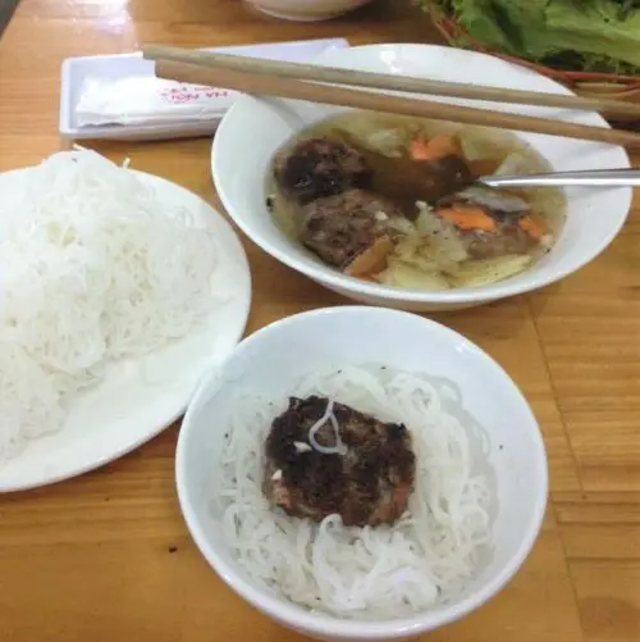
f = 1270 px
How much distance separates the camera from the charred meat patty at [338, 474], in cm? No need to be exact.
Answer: That's 45 cm.
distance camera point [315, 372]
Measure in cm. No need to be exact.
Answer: About 49 cm from the camera.
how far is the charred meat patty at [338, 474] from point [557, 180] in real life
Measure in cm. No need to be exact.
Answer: Approximately 18 cm.
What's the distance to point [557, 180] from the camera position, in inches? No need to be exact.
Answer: Maybe 21 in.
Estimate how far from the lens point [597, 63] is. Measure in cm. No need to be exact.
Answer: It's about 60 cm away.
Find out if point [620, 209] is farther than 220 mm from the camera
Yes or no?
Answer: Yes.
